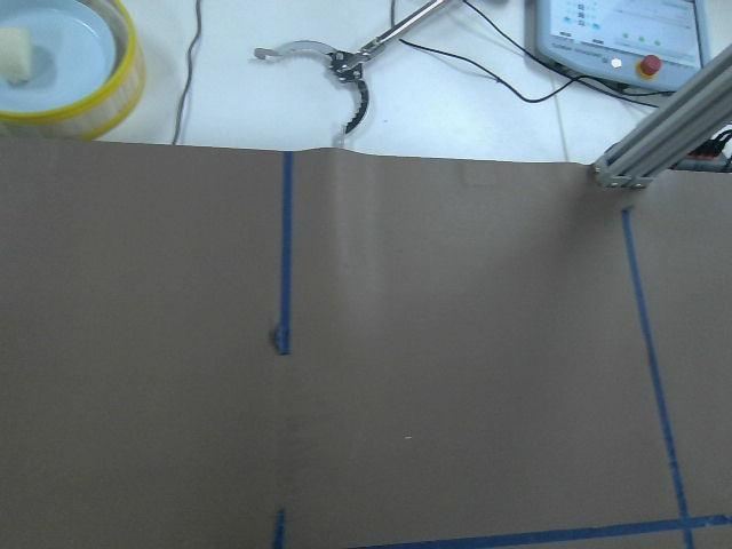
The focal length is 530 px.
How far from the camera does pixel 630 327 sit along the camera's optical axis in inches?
22.79

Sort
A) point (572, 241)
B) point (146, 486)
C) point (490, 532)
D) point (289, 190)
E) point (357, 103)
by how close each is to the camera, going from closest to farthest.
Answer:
point (146, 486) < point (490, 532) < point (289, 190) < point (572, 241) < point (357, 103)

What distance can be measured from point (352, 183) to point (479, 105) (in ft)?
1.028

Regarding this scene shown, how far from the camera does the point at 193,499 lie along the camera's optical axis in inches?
17.82

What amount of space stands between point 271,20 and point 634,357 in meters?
0.652

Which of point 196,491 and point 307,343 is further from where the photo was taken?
point 307,343

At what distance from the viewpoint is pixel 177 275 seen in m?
0.512

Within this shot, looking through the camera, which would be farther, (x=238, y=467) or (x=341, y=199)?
(x=341, y=199)

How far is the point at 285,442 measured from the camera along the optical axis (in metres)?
0.480

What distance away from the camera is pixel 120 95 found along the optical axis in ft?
2.043

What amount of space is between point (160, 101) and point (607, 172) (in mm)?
563

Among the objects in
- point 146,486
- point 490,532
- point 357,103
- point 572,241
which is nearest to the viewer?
point 146,486

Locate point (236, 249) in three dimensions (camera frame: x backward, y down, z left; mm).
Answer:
(-530, -27, 130)

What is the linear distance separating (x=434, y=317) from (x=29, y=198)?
0.412 m

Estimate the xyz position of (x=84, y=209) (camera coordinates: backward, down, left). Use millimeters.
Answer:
(-516, -65, 274)

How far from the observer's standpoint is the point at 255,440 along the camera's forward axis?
476 millimetres

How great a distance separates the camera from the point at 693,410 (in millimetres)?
560

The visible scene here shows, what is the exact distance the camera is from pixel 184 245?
0.522 metres

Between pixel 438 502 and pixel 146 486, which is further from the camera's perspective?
pixel 438 502

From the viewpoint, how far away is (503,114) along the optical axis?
78.5cm

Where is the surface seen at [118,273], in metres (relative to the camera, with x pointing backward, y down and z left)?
(-0.502, -0.003, 0.234)

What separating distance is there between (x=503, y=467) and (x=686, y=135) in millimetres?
382

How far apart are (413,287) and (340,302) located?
7.8 centimetres
